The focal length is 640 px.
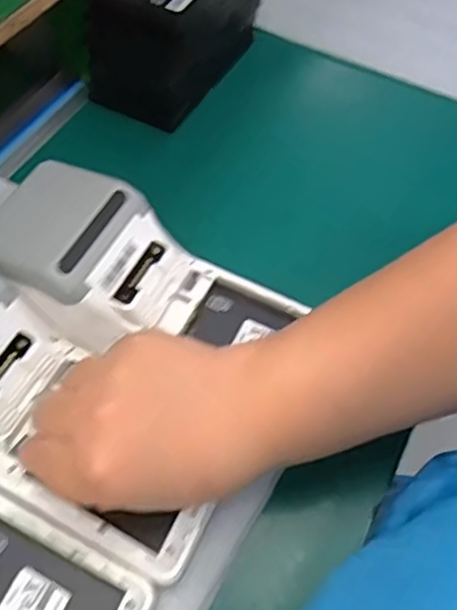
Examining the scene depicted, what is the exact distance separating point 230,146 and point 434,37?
188 millimetres

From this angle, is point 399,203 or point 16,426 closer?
point 16,426

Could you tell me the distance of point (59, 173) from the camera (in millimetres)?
352

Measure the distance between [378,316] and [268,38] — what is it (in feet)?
1.022

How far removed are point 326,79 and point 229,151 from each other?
96mm

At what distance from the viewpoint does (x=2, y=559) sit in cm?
29.7

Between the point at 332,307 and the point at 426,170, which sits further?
the point at 426,170

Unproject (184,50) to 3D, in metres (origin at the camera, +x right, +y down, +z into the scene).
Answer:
(-0.028, -0.162, 0.394)

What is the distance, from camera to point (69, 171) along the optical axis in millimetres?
352

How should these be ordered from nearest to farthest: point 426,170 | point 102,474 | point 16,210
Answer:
point 102,474 < point 16,210 < point 426,170

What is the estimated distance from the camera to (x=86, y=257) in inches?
12.60

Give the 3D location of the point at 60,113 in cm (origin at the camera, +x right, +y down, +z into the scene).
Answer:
(-12.5, -14.2, 45.7)

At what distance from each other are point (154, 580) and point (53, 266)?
0.151 metres

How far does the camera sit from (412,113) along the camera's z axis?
491mm

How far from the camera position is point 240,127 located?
51.3cm

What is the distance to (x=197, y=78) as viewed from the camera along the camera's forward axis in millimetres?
441

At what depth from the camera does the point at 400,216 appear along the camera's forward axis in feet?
1.733

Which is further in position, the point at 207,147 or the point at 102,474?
the point at 207,147

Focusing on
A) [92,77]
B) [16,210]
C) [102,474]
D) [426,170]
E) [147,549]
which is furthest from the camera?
[426,170]

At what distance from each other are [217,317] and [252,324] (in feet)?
0.067

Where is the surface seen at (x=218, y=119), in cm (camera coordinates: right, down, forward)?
(-0.8, -15.0, 50.5)

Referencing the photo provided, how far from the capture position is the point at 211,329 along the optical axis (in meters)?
0.367

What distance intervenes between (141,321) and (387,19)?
36.0 centimetres
